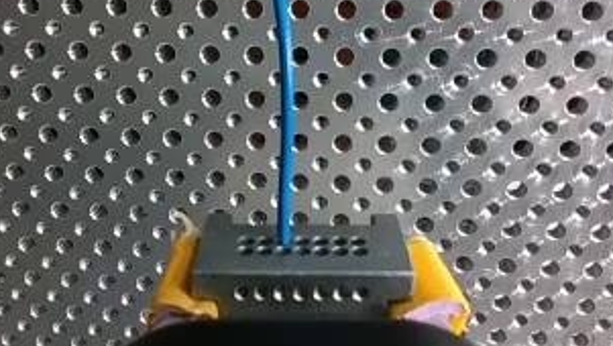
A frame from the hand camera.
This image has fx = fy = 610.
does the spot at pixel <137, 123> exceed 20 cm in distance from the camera Yes.
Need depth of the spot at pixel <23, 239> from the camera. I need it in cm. Roughly 31.5 cm.
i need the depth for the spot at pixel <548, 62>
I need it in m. Roughly 0.263 m.
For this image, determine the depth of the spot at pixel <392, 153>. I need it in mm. Roughly 283 mm.
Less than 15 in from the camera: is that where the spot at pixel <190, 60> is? Yes.
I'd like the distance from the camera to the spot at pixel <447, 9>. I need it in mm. Roughly 260 mm.
